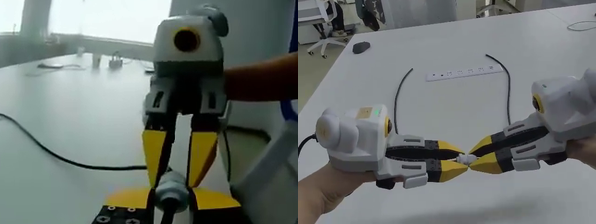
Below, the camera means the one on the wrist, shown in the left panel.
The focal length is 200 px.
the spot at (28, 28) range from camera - 255 centimetres.
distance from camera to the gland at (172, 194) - 11 centimetres.
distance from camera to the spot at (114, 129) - 50 centimetres.
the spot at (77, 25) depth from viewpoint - 245 centimetres.
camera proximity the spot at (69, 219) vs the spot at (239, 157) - The spot at (69, 219).
